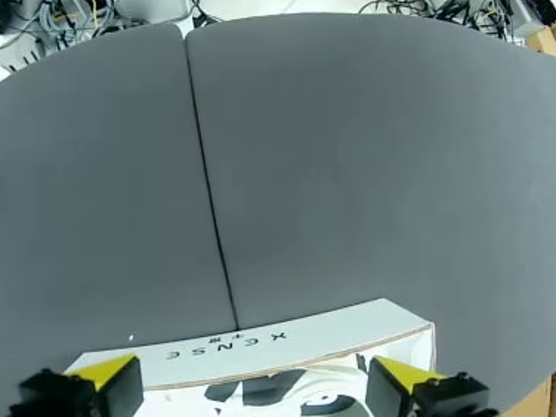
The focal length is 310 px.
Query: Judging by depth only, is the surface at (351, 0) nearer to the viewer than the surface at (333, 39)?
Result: No.
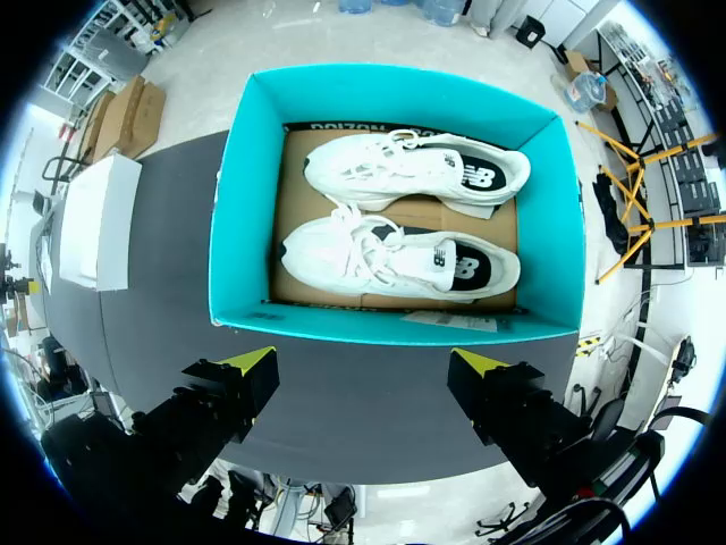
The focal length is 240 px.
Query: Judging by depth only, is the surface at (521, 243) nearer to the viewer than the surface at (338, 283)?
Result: No.
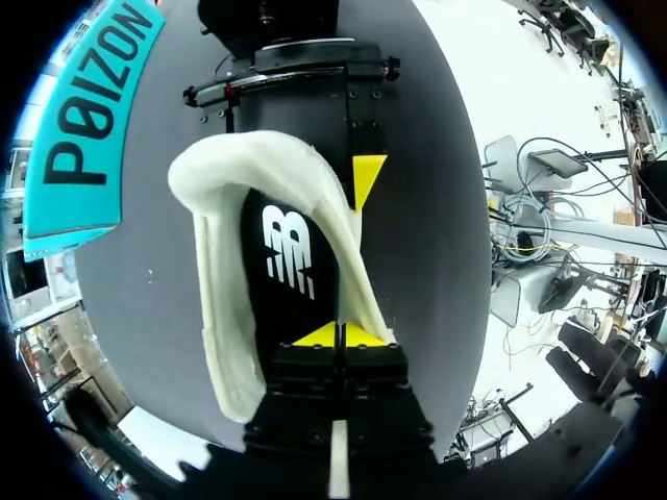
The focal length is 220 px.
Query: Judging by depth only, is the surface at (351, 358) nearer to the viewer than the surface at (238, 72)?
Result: Yes.
